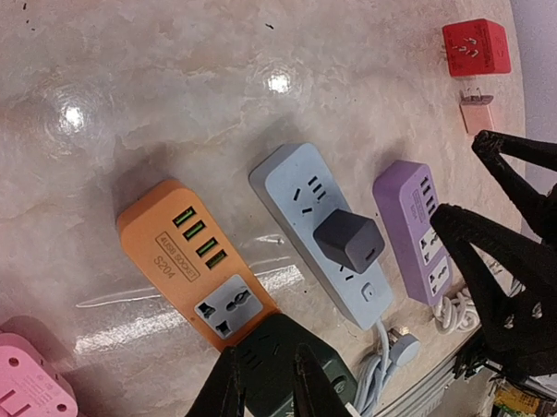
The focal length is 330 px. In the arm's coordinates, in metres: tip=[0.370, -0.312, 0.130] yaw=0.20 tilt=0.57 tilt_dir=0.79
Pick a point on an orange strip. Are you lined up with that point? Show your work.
Orange strip: pixel (192, 251)
Spot straight below the gripper: (188, 269)
Offset right in the image ≈ 0.003 m
Offset up in the image ≈ 0.010 m
Image right, in the arm's axes = (cos(yaw), sin(yaw)) = (cos(0.20), sin(0.20)) = (0.980, 0.199)
Image up, in the arm's axes = (-sin(yaw), cos(yaw)) = (-0.199, 0.980)
Move = offset right * image right + offset up * image up = 0.003 * (0.980, 0.199) + 0.010 * (-0.199, 0.980) = (0.001, 0.010) m
New position = tip + move = (0.370, -0.312) + (0.001, 0.010) = (0.371, -0.302) m
Distance to move = sqrt(0.001^2 + 0.010^2) = 0.010 m
Lined up (within 0.02 m)? 0.010 < 0.02, so yes
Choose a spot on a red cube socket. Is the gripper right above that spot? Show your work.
Red cube socket: pixel (476, 48)
Spot straight below the gripper: (188, 269)
Offset right in the image ≈ 0.298 m
Offset up in the image ≈ 0.174 m
Image right, in the arm's axes = (cos(yaw), sin(yaw)) = (cos(0.20), sin(0.20)) = (0.980, 0.199)
Image up, in the arm's axes = (-sin(yaw), cos(yaw)) = (-0.199, 0.980)
Move = offset right * image right + offset up * image up = 0.298 * (0.980, 0.199) + 0.174 * (-0.199, 0.980) = (0.257, 0.230) m
New position = tip + move = (0.370, -0.312) + (0.257, 0.230) = (0.627, -0.082) m
Distance to move = sqrt(0.257^2 + 0.230^2) = 0.345 m
Lined up (within 0.02 m)? 0.345 >= 0.02, so no
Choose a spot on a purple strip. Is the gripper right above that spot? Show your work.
Purple strip: pixel (409, 223)
Spot straight below the gripper: (188, 269)
Offset right in the image ≈ 0.187 m
Offset up in the image ≈ 0.000 m
Image right, in the arm's axes = (cos(yaw), sin(yaw)) = (cos(0.20), sin(0.20)) = (0.980, 0.199)
Image up, in the arm's axes = (-sin(yaw), cos(yaw)) = (-0.199, 0.980)
Move = offset right * image right + offset up * image up = 0.187 * (0.980, 0.199) + 0.000 * (-0.199, 0.980) = (0.183, 0.037) m
New position = tip + move = (0.370, -0.312) + (0.183, 0.037) = (0.553, -0.275) m
Distance to move = sqrt(0.183^2 + 0.037^2) = 0.187 m
Lined up (within 0.02 m)? 0.187 >= 0.02, so no
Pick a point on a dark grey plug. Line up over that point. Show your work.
Dark grey plug: pixel (349, 240)
Spot straight below the gripper: (188, 269)
Offset right in the image ≈ 0.089 m
Offset up in the image ≈ 0.010 m
Image right, in the arm's axes = (cos(yaw), sin(yaw)) = (cos(0.20), sin(0.20)) = (0.980, 0.199)
Image up, in the arm's axes = (-sin(yaw), cos(yaw)) = (-0.199, 0.980)
Move = offset right * image right + offset up * image up = 0.089 * (0.980, 0.199) + 0.010 * (-0.199, 0.980) = (0.085, 0.028) m
New position = tip + move = (0.370, -0.312) + (0.085, 0.028) = (0.455, -0.284) m
Distance to move = sqrt(0.085^2 + 0.028^2) = 0.089 m
Lined up to begin with (within 0.02 m)? 0.089 >= 0.02, so no
